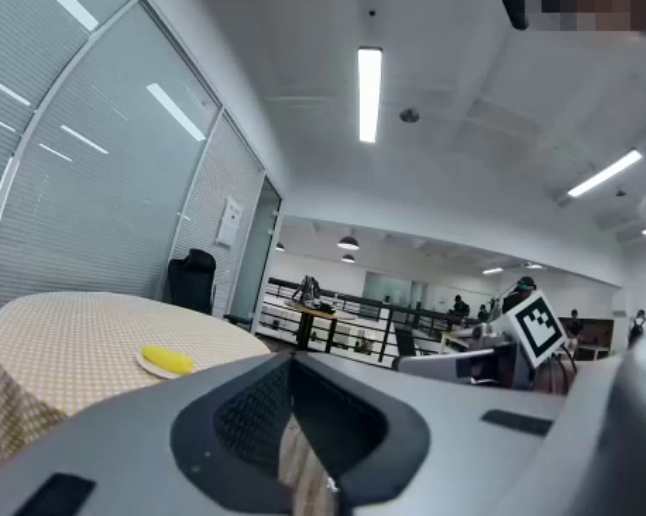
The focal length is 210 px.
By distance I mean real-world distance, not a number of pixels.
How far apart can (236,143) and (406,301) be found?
4.009m

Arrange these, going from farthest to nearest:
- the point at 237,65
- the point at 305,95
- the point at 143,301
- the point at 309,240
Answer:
the point at 309,240
the point at 305,95
the point at 237,65
the point at 143,301

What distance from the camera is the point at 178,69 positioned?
35.70 inches

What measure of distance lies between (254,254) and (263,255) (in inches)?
10.01

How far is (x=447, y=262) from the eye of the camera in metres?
4.326

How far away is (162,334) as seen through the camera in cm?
61.3

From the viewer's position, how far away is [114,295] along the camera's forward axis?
2.488 ft

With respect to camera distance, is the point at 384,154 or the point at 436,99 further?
the point at 384,154

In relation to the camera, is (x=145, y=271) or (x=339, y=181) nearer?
(x=145, y=271)

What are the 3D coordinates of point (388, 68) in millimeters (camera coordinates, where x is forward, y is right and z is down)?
(1682, 728, -1842)

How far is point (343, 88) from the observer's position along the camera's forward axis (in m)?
2.011

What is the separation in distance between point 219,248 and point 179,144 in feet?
3.354

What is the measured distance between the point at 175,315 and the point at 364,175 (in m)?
3.209

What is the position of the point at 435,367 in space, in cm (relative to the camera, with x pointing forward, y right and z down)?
(18.2, 10.6, 10.0)

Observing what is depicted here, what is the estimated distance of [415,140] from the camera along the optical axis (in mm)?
2661

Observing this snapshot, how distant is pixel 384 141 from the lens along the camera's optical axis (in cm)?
282.8

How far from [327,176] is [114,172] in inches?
117.50

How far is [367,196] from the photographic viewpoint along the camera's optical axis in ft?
10.623

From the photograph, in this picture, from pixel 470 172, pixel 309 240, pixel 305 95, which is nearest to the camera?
pixel 305 95

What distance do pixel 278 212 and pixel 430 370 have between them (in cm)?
334.2

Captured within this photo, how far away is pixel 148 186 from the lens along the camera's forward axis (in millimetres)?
988

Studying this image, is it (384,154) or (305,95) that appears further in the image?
(384,154)

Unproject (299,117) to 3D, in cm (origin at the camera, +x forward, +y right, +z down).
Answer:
(255.7, -25.7, -190.3)
